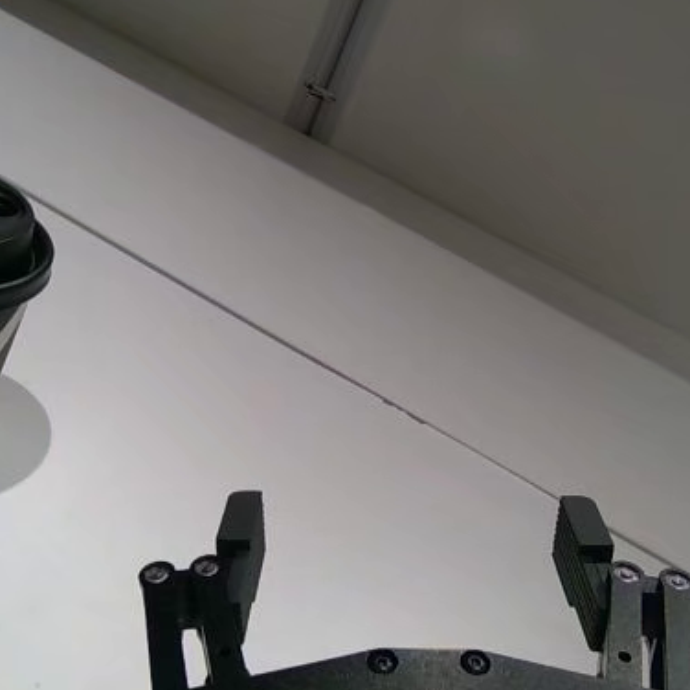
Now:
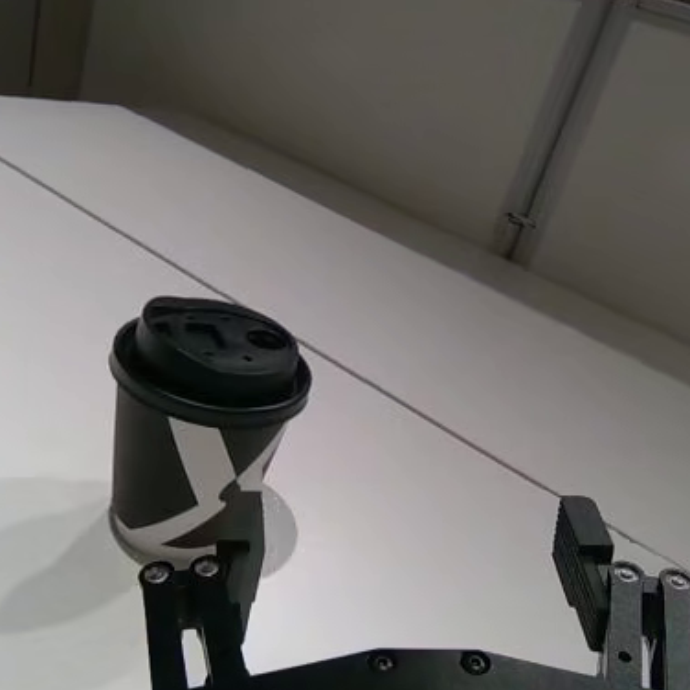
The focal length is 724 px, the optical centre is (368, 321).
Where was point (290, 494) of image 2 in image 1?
[38, 386]
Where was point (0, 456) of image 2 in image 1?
out of view
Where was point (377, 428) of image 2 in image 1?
[152, 311]
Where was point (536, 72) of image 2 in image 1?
out of view
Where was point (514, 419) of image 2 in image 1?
[306, 300]
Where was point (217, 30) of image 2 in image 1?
out of view
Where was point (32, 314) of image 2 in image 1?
out of view
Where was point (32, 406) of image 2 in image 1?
out of view
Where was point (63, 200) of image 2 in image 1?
out of view
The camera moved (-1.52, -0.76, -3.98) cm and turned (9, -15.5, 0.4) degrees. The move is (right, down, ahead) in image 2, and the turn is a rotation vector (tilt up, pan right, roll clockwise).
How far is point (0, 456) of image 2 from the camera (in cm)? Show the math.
In image 1: out of view, so can't triangulate
Depth ≈ 35.2 cm
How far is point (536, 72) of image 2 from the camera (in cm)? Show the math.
In image 1: out of view, so can't triangulate
Depth ≈ 84.2 cm
